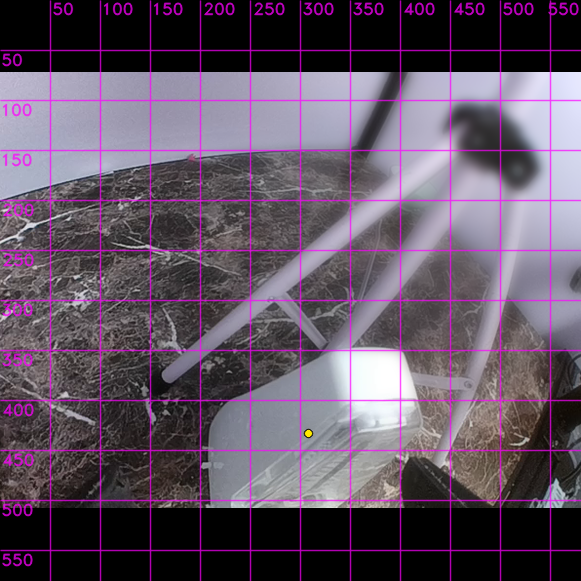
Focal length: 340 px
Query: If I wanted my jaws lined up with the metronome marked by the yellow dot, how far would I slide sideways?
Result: 1.7 centimetres to the right.
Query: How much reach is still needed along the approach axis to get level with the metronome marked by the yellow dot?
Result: Around 3.6 centimetres.
